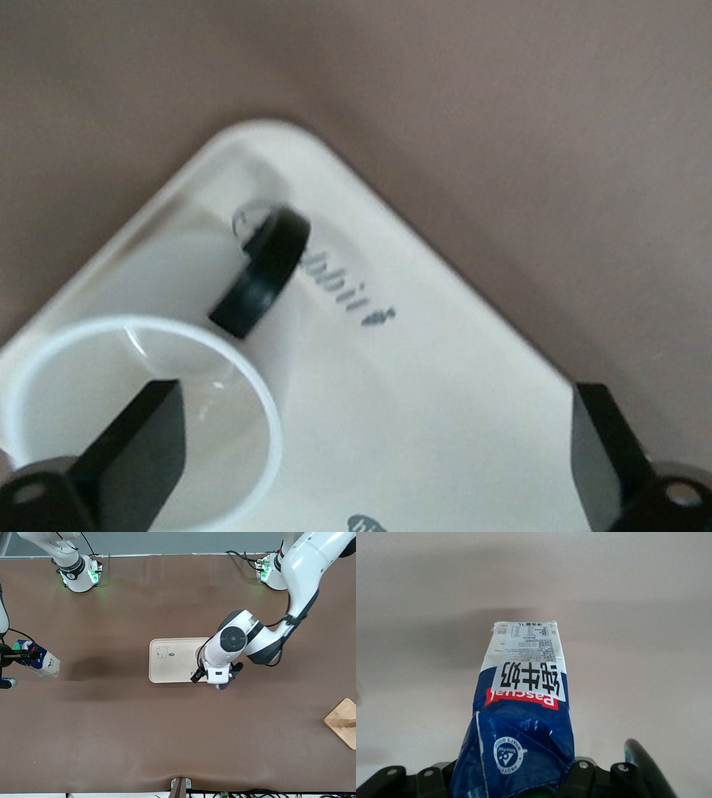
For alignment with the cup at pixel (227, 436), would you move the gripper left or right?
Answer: left
